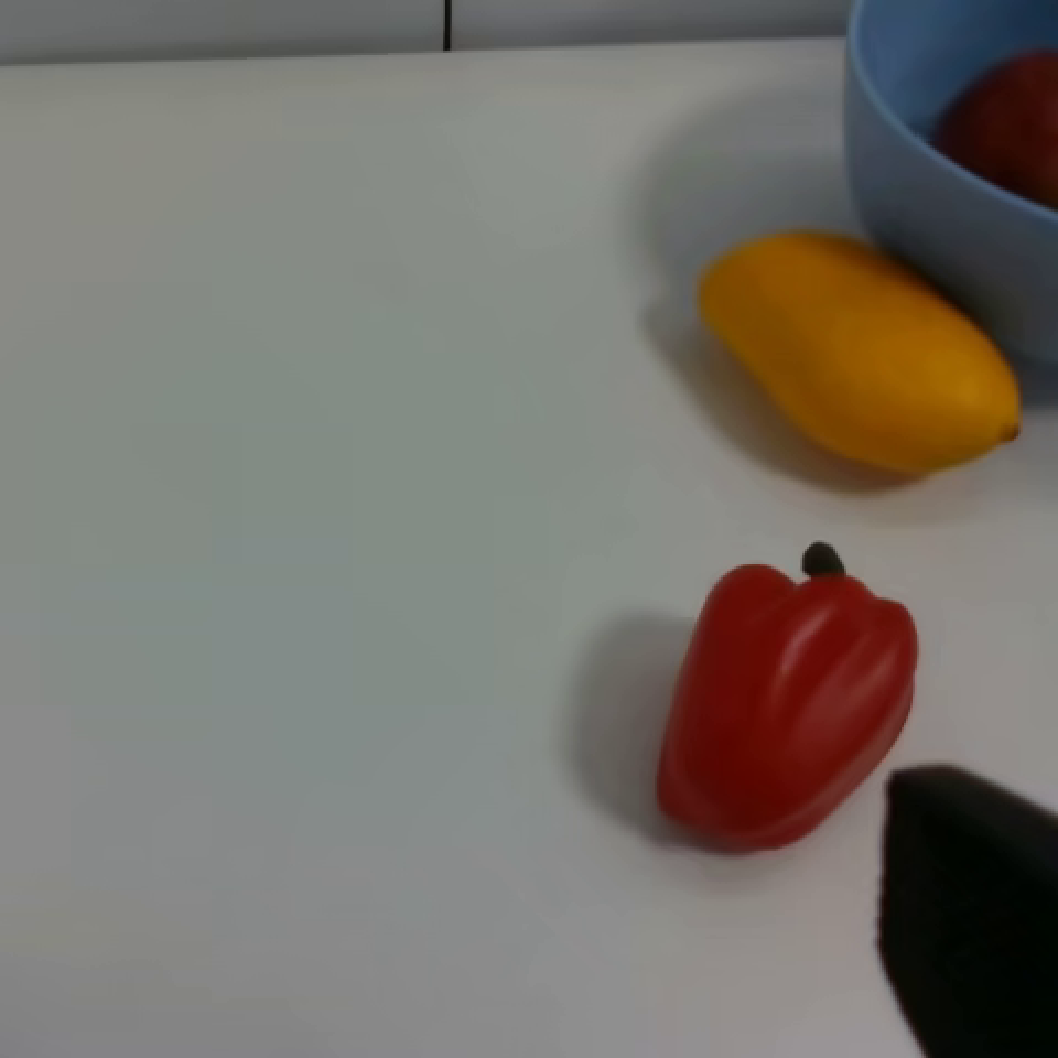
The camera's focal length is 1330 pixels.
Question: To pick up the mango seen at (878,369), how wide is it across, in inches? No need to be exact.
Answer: 2in.

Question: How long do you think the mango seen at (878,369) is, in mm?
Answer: 101mm.

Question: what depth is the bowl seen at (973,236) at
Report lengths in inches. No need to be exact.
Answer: 16in.

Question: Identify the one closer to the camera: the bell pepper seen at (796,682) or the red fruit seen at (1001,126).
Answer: The bell pepper.

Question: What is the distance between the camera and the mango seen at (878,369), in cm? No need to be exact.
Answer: 39cm.

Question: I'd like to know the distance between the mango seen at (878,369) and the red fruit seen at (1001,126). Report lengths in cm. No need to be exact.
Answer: 9cm.

